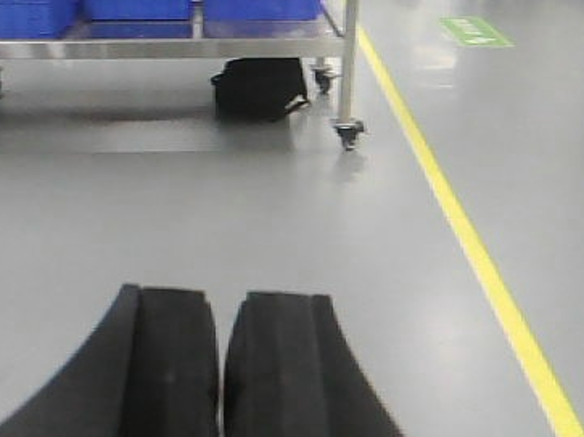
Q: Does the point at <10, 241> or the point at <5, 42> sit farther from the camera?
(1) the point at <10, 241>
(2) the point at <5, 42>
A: (2)
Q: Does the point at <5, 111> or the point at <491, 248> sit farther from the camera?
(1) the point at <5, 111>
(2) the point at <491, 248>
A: (1)
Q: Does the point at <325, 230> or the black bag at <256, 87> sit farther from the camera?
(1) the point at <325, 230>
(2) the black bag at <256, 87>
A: (2)
